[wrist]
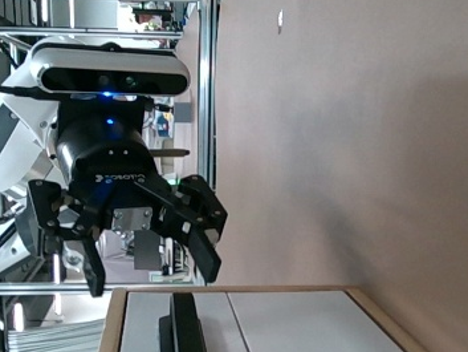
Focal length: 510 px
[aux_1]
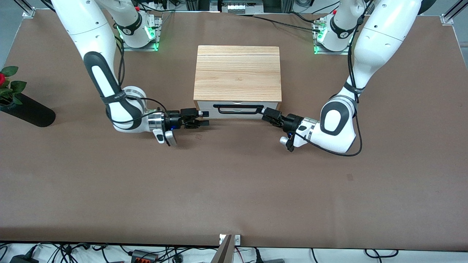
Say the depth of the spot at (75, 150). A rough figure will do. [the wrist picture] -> 381 mm
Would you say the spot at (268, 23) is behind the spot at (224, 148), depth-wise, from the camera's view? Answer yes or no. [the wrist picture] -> no
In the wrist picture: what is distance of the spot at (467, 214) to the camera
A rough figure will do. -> 289 mm
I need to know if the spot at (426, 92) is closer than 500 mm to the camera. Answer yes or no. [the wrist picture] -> yes
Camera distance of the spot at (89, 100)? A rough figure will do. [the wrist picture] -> 401 mm
